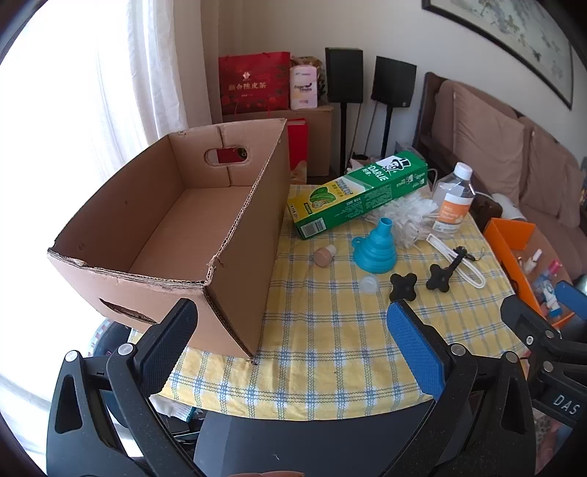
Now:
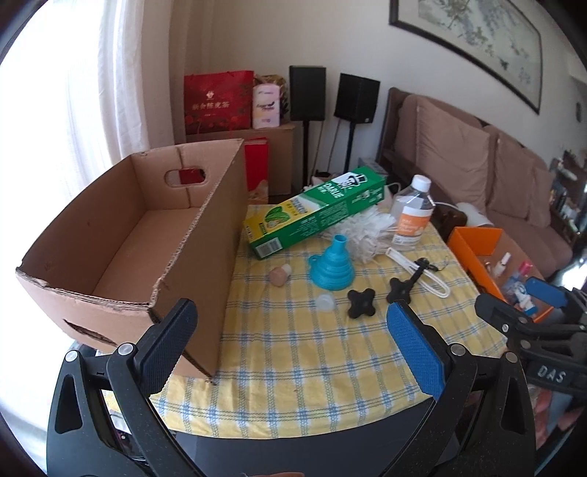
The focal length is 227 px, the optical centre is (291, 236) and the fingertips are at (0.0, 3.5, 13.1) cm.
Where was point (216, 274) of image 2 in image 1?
[264, 252]
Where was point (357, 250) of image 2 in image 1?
[400, 234]
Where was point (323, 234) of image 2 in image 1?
[367, 217]
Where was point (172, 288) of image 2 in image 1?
[227, 266]
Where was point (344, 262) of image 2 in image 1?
[389, 245]
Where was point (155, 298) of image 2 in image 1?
[210, 276]
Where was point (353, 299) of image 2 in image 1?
[395, 282]
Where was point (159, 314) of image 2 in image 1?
[214, 293]
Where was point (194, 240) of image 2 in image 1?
[245, 219]
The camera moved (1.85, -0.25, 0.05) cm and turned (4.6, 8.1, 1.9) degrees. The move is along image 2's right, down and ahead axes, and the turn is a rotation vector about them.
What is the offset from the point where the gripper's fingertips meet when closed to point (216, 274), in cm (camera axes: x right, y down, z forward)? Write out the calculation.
In image 1: (264, 252)
Lens distortion: too large to triangulate
Depth by eye ≈ 23.1 cm
Right of the camera ≈ -8.0 cm
Down from the camera ≈ 4.0 cm
From the fingertips = (right, down, depth) − fingertips = (-8.0, 4.0, 23.1) − (0.0, 3.5, 13.1) = (-8.0, 0.5, 10.0) cm
Between the fingers? no
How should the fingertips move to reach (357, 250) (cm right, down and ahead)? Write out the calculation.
In image 1: (400, 234)
Lens distortion: small
Without the rotation = (400, 234) rotated by (-4.6, -8.1, -1.9) degrees = (363, 249)
Parallax in x = 363 − 357 = 6 px, too small to triangulate
Depth by eye ≈ 32.8 cm
Right of the camera ≈ 9.8 cm
Down from the camera ≈ 2.0 cm
From the fingertips = (right, down, depth) − fingertips = (9.8, 2.0, 32.8) − (0.0, 3.5, 13.1) = (9.8, -1.5, 19.7) cm
Between the fingers? no
